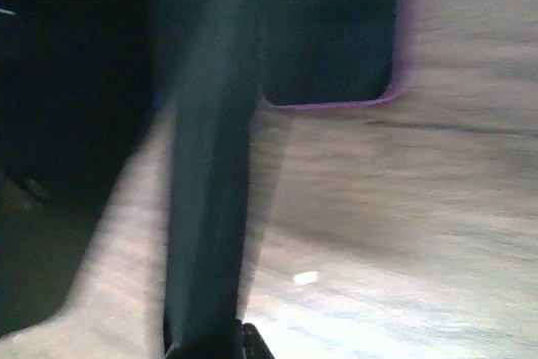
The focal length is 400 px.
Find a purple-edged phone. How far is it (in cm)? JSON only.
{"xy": [341, 18], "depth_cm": 16.8}
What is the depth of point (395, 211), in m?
0.164
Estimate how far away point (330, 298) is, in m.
0.183
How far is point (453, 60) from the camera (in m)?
0.150
